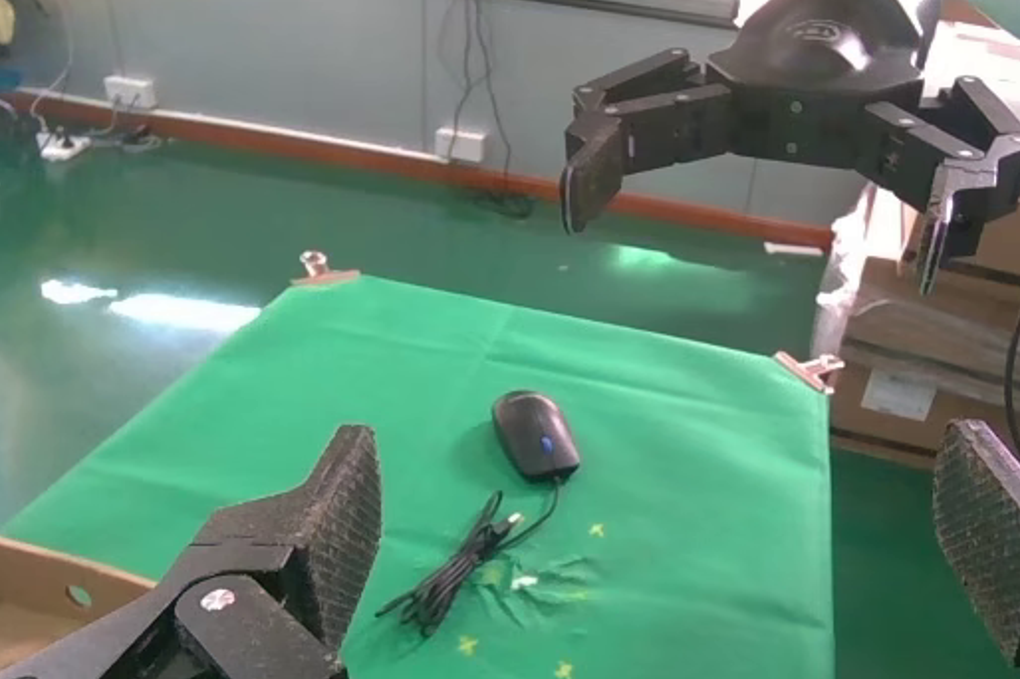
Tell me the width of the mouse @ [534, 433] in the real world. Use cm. about 5.7 centimeters
